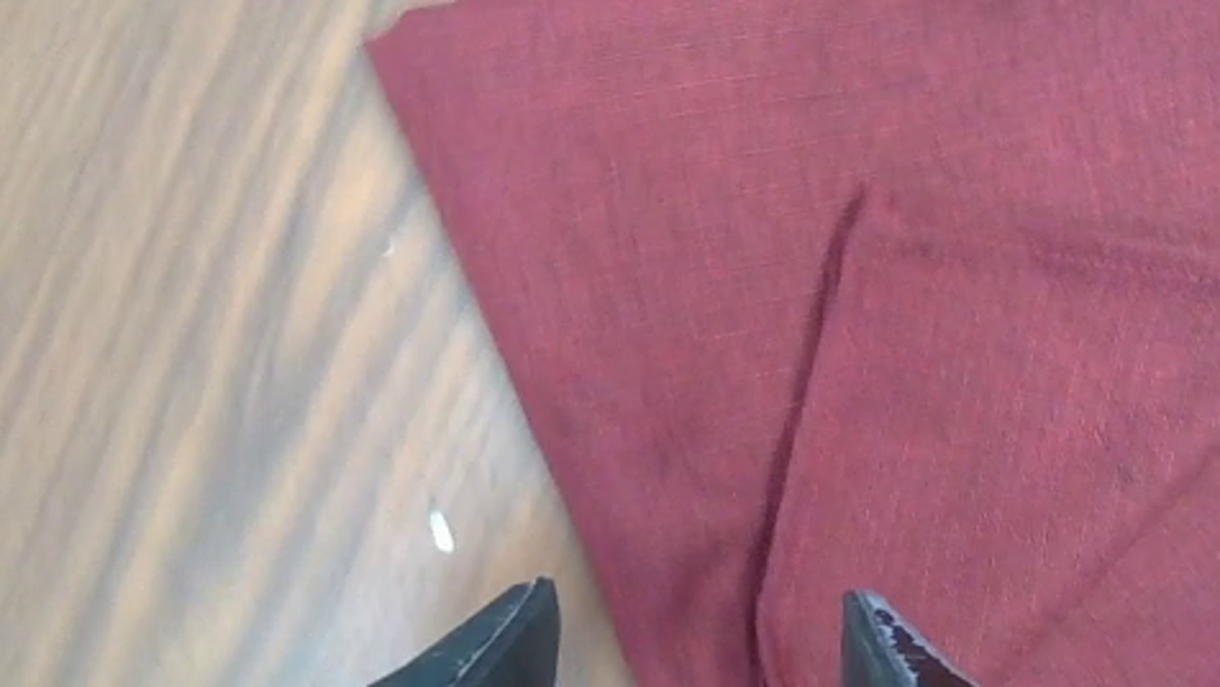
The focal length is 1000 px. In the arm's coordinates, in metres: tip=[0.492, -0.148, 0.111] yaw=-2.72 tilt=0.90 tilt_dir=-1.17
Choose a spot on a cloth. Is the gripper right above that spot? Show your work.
Cloth: at (1011, 229)
Where the gripper would land: (699, 573)
Gap right in the picture ≈ 0.077 m
Gap up in the picture ≈ 0.085 m
Picture right, in the arm's axes = (cos(yaw), sin(yaw)) = (cos(-2.72), sin(-2.72)) = (-0.912, -0.409)
Picture up, in the arm's axes = (-sin(yaw), cos(yaw)) = (0.409, -0.912)
Move = gap right · picture right + gap up · picture up = 0.077 · (-0.912, -0.409) + 0.085 · (0.409, -0.912) = (-0.035, -0.109) m
Target = tip + move = (0.492, -0.148) + (-0.035, -0.109) = (0.457, -0.257) m
Length of the move = √((-0.035)² + (-0.109)²) = 0.114 m
Lined up (within 0.02 m)? 0.114 ≥ 0.02, so no
